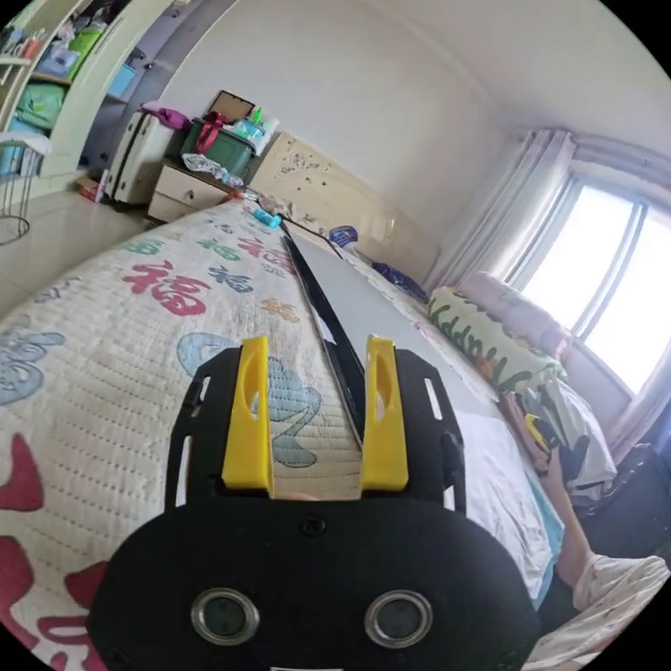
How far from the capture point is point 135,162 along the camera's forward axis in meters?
2.137

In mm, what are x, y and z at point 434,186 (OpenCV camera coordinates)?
(1945, -2857, 4063)

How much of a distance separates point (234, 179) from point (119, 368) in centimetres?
355.4

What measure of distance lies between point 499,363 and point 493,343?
240 millimetres

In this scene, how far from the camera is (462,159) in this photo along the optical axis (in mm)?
3797

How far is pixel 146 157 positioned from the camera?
2.203m

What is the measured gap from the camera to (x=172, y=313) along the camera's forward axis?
1.277 feet

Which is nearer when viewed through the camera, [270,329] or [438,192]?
[270,329]

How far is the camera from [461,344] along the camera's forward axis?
2591 mm

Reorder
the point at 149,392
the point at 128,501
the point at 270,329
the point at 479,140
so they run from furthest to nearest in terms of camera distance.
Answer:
the point at 479,140, the point at 270,329, the point at 149,392, the point at 128,501

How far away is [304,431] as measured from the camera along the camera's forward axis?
1.218ft

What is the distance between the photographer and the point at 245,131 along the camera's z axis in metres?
2.647

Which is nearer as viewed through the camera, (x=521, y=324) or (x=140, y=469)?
(x=140, y=469)

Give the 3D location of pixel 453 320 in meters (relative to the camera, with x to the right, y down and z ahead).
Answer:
(1.437, -0.174, 2.825)

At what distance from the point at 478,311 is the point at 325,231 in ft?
8.614

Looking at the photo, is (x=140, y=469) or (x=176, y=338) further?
(x=176, y=338)

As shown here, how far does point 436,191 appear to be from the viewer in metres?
4.130

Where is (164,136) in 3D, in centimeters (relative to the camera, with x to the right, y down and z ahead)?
(-232.7, -276.3, 219.7)

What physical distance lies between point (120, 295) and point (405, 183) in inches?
191.10

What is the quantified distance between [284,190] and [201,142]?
1.520 m

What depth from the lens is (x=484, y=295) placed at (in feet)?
9.329

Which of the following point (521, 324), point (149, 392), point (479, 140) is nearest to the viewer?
point (149, 392)

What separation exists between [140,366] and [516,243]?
4.975 m
